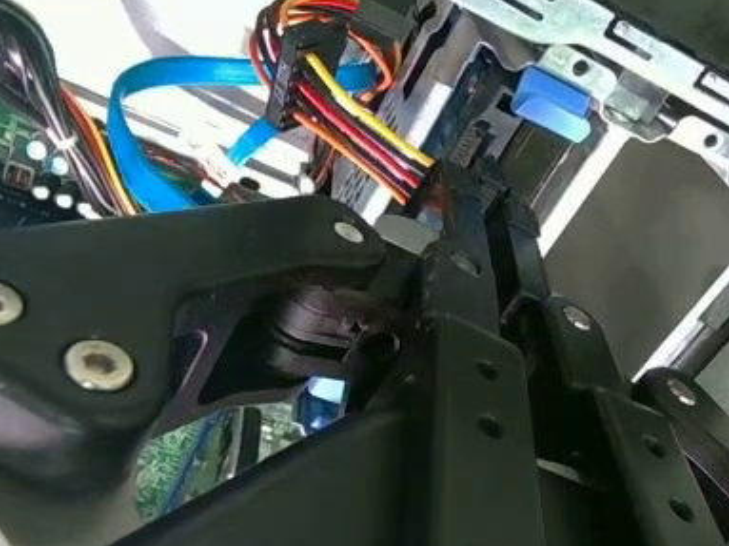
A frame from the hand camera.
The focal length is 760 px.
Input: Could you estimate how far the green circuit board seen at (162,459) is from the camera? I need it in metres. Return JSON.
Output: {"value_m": 0.404}
